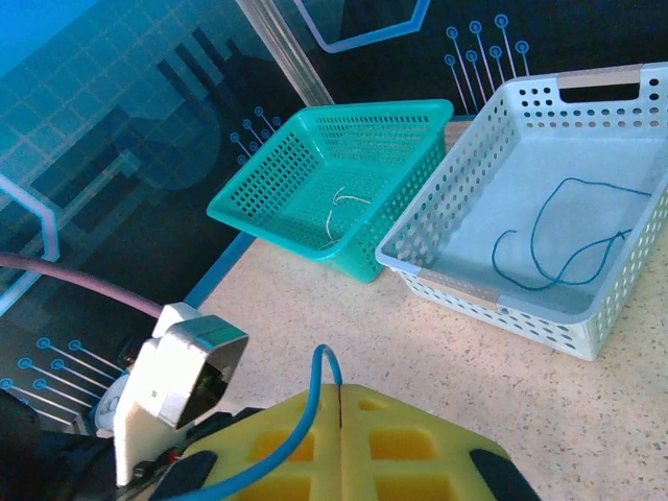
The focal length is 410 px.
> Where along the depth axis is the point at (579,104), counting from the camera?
Close to 45.5 cm.
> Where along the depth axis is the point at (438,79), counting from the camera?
Close to 64.7 cm.
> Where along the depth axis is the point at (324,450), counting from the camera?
Close to 6.4 cm.
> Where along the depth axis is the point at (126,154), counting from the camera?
Close to 64.8 cm.
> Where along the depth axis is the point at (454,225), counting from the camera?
Close to 48.9 cm.
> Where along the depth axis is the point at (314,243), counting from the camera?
Close to 62.7 cm.
